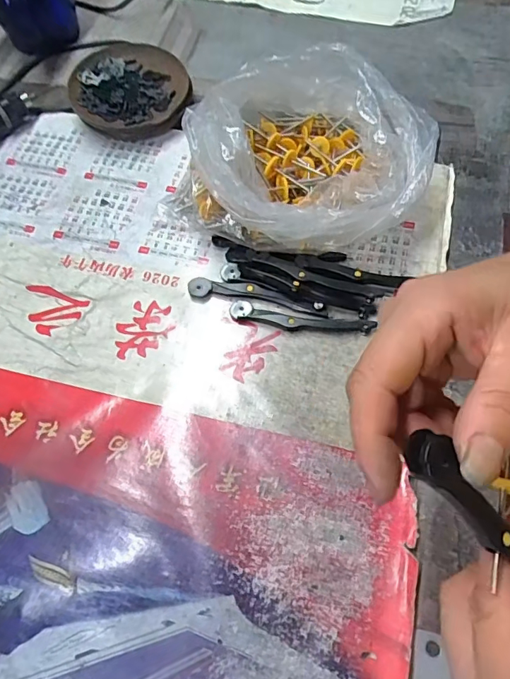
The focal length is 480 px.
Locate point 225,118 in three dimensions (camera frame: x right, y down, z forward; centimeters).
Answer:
(-2.2, -16.4, 35.6)

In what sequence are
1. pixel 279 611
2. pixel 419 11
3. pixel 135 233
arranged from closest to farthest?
1. pixel 279 611
2. pixel 135 233
3. pixel 419 11

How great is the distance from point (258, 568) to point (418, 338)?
0.198 metres

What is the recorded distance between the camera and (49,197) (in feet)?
1.458

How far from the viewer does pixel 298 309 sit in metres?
0.377

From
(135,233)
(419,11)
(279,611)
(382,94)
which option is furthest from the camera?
(419,11)

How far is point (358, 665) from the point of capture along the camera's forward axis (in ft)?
0.900

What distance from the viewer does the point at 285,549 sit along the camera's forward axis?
12.01 inches

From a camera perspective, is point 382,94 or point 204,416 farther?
point 382,94

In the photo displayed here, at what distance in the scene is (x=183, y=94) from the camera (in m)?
0.470

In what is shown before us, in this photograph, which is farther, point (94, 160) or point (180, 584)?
point (94, 160)

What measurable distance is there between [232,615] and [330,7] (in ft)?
1.998

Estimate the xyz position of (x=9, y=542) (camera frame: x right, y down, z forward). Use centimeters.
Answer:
(-16.0, 13.3, 31.4)

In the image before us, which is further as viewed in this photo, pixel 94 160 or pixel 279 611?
pixel 94 160

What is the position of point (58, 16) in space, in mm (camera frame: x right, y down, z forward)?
(-211, -348, 517)

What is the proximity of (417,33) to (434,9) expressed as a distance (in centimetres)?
3.7

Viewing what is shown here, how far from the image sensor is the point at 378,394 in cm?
17.6

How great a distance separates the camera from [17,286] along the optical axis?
0.402 m

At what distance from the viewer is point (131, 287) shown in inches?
15.66

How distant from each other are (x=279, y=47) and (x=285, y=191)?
0.242 m

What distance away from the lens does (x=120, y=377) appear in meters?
0.364

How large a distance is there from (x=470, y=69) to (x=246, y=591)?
526 millimetres

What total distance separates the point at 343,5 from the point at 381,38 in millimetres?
71
